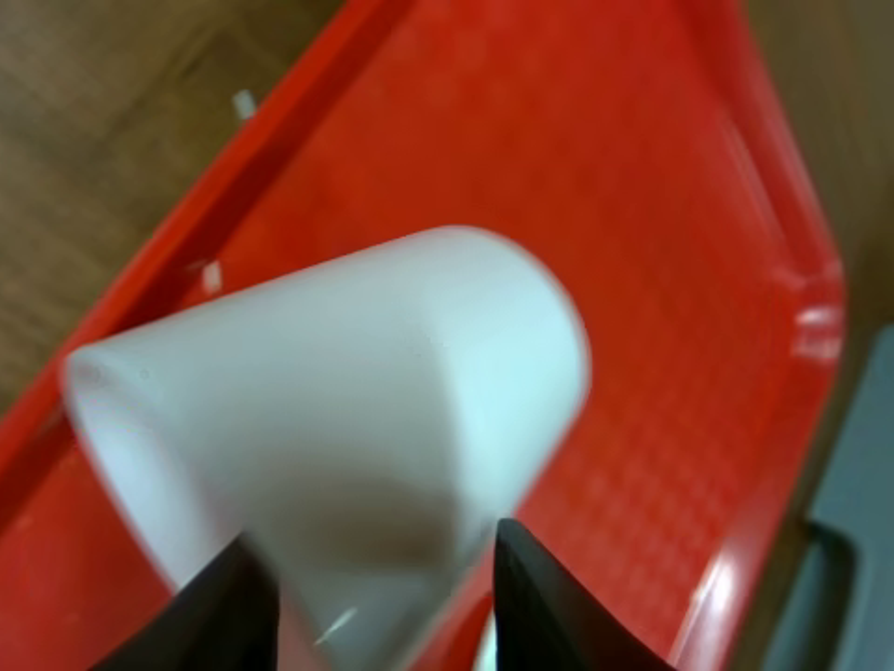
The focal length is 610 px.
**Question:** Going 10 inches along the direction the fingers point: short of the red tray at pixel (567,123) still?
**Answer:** no

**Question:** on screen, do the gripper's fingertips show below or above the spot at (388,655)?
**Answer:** above

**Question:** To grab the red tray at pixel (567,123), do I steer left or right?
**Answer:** right

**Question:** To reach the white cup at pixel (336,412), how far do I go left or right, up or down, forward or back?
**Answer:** left by 0.3 inches; up by 1.0 inches; back by 0.0 inches

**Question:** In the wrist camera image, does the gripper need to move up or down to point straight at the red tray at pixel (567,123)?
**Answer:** up

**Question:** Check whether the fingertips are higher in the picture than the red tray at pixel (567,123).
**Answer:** no

